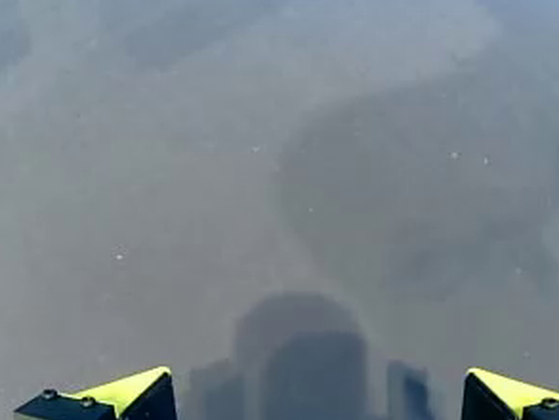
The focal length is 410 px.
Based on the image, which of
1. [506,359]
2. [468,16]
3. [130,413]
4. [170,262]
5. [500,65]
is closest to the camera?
[130,413]

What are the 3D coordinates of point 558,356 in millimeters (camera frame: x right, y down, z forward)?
(162, 86, 184)

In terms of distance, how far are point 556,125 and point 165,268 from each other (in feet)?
0.956

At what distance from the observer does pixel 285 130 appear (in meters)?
0.260

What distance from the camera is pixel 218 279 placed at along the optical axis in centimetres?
22.5

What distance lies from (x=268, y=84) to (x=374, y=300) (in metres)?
0.165

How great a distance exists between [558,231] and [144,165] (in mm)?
277

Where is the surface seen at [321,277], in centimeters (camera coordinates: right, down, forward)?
(2.3, 3.7, 21.9)

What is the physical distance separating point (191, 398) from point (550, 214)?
246mm

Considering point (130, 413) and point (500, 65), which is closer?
point (130, 413)

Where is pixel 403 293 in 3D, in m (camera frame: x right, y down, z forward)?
(0.068, 0.046, 0.211)

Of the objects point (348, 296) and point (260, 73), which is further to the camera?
point (260, 73)

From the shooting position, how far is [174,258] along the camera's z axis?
0.762 feet

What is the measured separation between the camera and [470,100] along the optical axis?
25.9cm

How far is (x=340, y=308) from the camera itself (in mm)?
212

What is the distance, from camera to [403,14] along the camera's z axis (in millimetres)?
300

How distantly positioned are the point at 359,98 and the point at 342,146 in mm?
42

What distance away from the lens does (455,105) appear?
0.258 metres

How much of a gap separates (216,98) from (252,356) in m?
0.175

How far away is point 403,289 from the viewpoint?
21.2 cm

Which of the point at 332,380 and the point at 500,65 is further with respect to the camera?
the point at 500,65

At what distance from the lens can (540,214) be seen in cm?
22.0

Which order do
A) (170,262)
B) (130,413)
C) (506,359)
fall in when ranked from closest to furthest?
1. (130,413)
2. (506,359)
3. (170,262)
